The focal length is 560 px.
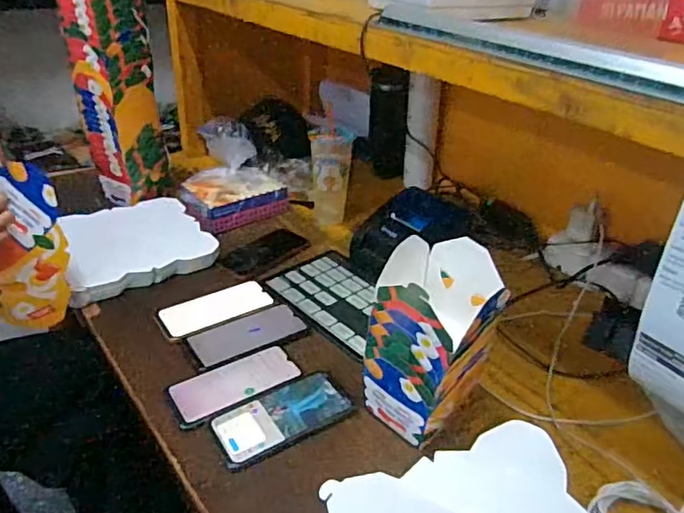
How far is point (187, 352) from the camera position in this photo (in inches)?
30.43

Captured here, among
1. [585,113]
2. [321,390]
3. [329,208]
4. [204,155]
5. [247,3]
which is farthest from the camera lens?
[204,155]

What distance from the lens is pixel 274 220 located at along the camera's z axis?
109.0cm

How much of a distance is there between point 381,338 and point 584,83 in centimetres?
32.3

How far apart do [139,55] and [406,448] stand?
0.776 meters

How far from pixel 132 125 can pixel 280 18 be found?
342 mm

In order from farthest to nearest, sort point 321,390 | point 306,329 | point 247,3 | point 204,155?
point 204,155 > point 247,3 > point 306,329 > point 321,390

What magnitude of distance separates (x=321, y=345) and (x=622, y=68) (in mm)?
491

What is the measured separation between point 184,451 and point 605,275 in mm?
703

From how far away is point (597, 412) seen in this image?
71.0 cm

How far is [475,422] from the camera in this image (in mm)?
691

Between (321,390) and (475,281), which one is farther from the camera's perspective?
(321,390)

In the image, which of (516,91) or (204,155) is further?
(204,155)

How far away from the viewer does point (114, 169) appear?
1.046 meters

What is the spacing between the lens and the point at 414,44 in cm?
67.7

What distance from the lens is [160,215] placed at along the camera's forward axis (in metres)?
1.051

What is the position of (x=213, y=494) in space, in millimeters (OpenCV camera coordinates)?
(-133, 247, 581)

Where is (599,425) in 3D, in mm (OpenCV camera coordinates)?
(320, 210, 697)

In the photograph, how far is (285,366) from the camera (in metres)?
0.735

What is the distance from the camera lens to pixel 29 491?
0.967 meters

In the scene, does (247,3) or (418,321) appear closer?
(418,321)

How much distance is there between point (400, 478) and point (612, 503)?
0.229m

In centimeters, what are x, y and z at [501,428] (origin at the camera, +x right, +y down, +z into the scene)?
(17.2, 18.6, 60.6)
